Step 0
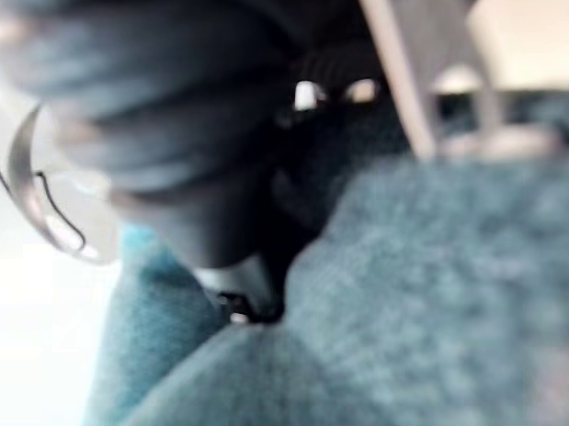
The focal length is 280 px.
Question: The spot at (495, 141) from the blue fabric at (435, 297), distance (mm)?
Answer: about 29 mm

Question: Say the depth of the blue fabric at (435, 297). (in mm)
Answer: about 47 mm

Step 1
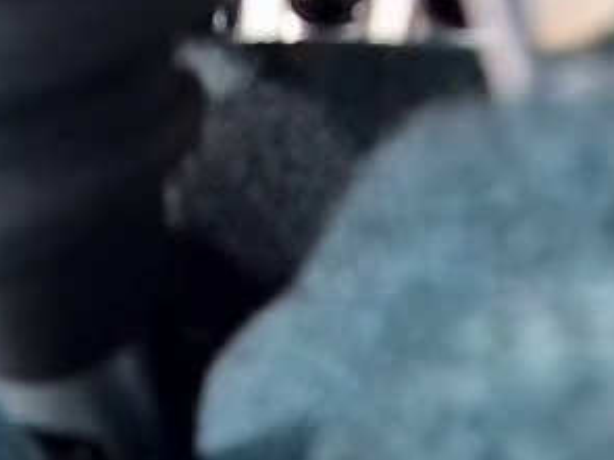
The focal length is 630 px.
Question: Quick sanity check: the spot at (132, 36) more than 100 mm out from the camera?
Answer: nope

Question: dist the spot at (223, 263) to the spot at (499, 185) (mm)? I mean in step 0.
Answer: about 58 mm

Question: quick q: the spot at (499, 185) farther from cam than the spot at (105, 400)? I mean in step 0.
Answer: nope

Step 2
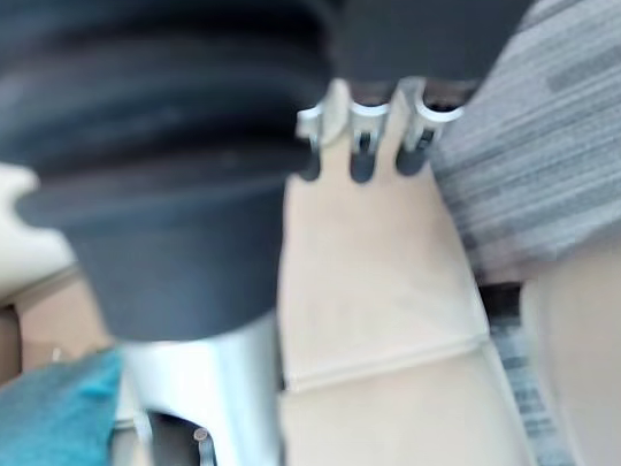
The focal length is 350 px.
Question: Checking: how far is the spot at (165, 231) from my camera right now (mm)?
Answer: about 49 mm

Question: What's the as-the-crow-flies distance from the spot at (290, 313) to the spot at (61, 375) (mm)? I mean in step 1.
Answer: about 39 mm

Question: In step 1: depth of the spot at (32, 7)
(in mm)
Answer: about 53 mm

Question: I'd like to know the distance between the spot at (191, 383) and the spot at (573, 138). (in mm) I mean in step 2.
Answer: about 725 mm

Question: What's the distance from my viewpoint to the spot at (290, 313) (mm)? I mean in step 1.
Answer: about 62 mm

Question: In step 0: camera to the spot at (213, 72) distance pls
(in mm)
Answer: about 51 mm

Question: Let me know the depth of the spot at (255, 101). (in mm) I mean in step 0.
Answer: about 56 mm

